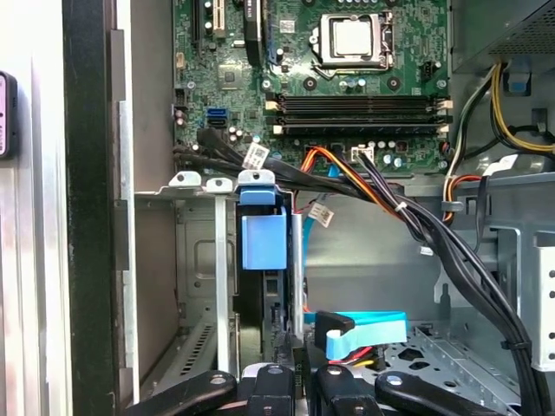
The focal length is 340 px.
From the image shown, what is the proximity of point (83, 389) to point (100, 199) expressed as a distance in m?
0.08

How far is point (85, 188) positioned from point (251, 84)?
0.20 meters

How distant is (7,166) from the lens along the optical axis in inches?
12.52

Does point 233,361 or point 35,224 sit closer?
point 233,361

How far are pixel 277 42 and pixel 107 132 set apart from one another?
210mm

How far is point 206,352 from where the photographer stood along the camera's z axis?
9.70 inches

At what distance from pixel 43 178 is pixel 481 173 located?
16.13 inches

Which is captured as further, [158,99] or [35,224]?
[35,224]

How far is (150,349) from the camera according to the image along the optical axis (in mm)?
222

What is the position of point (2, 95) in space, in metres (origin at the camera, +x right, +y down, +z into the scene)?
(-0.246, -0.104, 0.303)

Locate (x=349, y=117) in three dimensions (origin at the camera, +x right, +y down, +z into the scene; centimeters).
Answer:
(6.3, -8.3, 30.2)

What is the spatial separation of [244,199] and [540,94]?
0.33 metres

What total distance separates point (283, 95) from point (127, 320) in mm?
217

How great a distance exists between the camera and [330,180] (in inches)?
10.22

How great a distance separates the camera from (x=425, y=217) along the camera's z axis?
0.816 ft

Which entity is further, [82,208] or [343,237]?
[343,237]

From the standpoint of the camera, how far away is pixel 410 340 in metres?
0.31

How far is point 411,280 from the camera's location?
328 mm

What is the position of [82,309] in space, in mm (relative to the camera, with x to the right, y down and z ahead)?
(-84, 42, 147)

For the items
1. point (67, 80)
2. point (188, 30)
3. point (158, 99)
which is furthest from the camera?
point (188, 30)

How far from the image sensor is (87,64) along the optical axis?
0.14m

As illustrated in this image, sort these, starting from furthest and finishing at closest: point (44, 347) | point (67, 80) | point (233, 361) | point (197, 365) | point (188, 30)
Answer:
1. point (44, 347)
2. point (188, 30)
3. point (197, 365)
4. point (233, 361)
5. point (67, 80)

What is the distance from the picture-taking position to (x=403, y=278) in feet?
1.08
